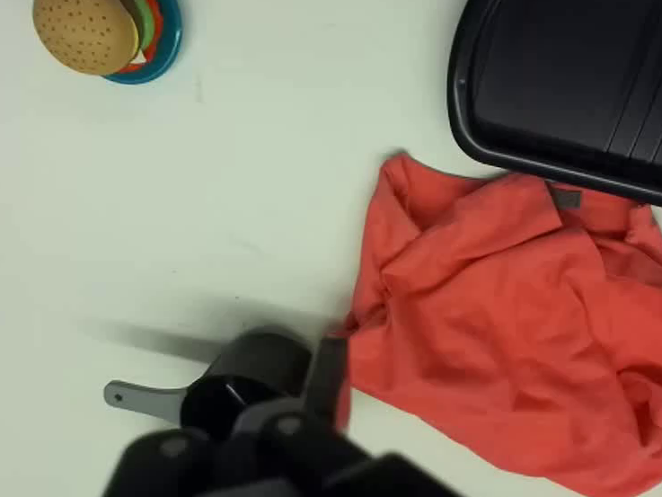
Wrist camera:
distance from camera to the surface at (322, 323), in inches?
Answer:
Approximately 23.6 in.
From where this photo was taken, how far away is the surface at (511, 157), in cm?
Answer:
Approximately 47.8 cm.
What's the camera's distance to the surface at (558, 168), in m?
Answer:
Approximately 0.473 m.
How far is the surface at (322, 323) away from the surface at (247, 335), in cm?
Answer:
Approximately 7.0 cm.
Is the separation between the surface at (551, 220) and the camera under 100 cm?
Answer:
Yes.
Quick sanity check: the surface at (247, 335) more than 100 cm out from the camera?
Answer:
No.
